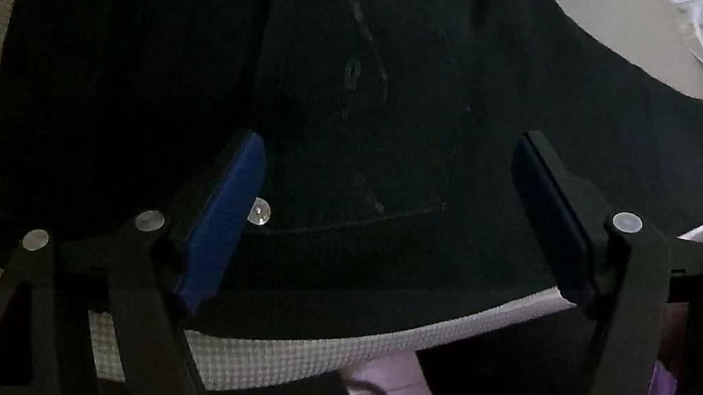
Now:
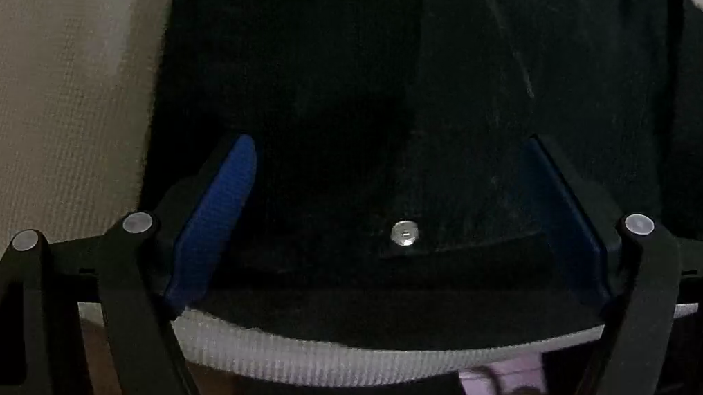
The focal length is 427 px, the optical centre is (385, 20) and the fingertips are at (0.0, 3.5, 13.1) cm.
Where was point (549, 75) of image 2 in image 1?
[403, 64]
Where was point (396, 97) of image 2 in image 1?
[246, 72]
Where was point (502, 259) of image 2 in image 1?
[364, 241]
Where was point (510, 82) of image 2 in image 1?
[363, 67]
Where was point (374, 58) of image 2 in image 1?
[224, 30]
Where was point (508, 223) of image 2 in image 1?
[364, 205]
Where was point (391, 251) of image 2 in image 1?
[249, 230]
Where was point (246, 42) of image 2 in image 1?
[95, 9]
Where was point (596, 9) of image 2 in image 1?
[451, 4]
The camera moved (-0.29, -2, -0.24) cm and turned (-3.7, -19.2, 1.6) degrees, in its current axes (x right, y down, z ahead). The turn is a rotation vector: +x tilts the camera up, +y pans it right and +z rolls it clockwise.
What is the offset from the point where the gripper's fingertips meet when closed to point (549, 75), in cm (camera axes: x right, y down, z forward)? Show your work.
In image 1: (403, 64)
Lens distortion: too large to triangulate
Depth ≈ 19.6 cm
Right of the camera ≈ 8.0 cm
Down from the camera ≈ 2.7 cm
Offset = (right, down, depth) − fingertips = (8.0, 2.7, 19.6) − (0.0, 3.5, 13.1) = (8.0, -0.8, 6.5) cm
Is that point where the fingertips would close? no
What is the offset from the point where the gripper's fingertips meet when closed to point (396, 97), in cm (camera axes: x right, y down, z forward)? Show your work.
In image 1: (246, 72)
Lens distortion: small
Without the rotation = (246, 72) rotated by (3.7, 19.2, -1.6) degrees = (395, 44)
Parallax in y = 44 − 97 = -53 px
Pixels from centre = 44 − 20 = 24 px
Depth = (focal length × move down − pixels from centre × move ahead) ÷ parallax = (427 × (-2) − 24 × (-0.24)) ÷ (-53) = (-854 − (-5.76)) ÷ (-53) = -848.24 ÷ (-53) = 16.0 cm
Right of the camera = (x − centre x) × depth ÷ focal length = (396 − 385) × 16.0 ÷ 427 = 0.4 cm
Down from the camera = (y − centre y) × depth ÷ focal length = (97 − 20) × 16.0 ÷ 427 = 2.9 cm
Offset = (right, down, depth) − fingertips = (0.4, 2.9, 16.0) − (0.0, 3.5, 13.1) = (0.4, -0.6, 2.9) cm
Is that point where the fingertips would close? no
